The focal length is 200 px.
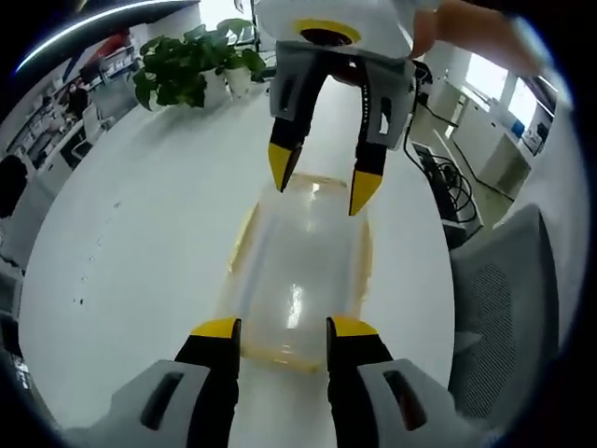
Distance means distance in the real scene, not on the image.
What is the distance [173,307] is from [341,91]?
0.71 m

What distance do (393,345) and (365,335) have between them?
0.510 ft

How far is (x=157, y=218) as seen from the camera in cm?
26.8

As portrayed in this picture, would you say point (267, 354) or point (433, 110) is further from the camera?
point (433, 110)

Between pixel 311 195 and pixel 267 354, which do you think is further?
pixel 311 195

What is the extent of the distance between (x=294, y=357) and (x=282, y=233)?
15.2 centimetres

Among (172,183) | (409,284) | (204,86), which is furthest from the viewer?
(204,86)

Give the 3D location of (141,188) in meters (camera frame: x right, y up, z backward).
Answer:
(-0.307, 0.077, -0.307)

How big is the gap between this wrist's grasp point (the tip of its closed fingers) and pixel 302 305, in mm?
92

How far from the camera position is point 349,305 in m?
0.21

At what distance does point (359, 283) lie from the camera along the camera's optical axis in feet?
0.72

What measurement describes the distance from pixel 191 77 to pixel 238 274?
18.89 inches

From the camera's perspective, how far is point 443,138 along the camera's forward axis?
1.88 metres

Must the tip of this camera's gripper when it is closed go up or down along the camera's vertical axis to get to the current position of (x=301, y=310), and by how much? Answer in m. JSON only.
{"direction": "down", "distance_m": 0.042}

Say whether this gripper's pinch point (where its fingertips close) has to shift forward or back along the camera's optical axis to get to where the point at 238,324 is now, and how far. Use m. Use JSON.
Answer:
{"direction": "back", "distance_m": 0.024}

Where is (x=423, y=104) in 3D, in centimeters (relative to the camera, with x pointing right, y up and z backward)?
(230.7, 217.0, -244.6)

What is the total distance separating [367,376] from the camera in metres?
0.05

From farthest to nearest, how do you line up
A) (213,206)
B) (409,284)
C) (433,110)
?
(433,110) > (213,206) > (409,284)

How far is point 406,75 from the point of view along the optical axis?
78mm

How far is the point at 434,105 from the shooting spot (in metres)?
2.16

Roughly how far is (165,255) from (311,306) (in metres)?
0.21

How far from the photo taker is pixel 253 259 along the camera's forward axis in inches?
9.30

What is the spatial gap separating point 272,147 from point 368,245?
0.575 ft

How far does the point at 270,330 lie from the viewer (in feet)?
0.63

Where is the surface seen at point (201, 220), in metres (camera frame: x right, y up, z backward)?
(-0.134, 0.008, -0.265)

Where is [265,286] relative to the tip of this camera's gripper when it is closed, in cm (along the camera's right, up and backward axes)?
(-3.0, -1.8, -9.5)

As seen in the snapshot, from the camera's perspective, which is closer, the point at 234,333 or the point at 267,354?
the point at 234,333
